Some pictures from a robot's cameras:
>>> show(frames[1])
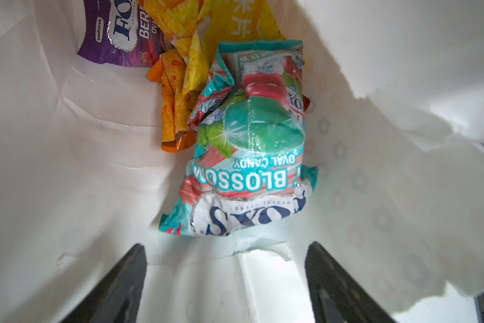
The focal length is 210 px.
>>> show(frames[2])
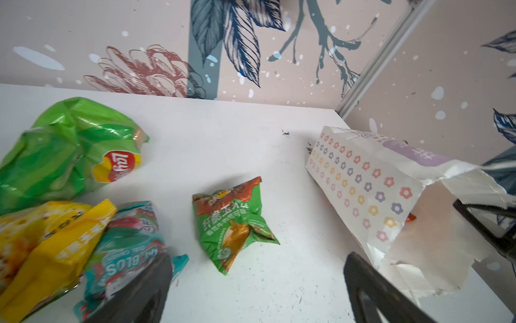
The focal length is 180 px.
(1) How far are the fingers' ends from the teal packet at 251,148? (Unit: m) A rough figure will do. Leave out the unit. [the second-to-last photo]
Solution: 0.05
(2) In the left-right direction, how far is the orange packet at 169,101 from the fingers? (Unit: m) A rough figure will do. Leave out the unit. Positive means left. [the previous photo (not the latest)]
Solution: 0.05
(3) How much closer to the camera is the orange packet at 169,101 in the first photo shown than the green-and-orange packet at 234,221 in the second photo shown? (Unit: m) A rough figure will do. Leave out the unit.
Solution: 0.08
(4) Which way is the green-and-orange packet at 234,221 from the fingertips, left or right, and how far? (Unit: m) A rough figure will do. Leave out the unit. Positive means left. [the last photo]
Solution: 0.03
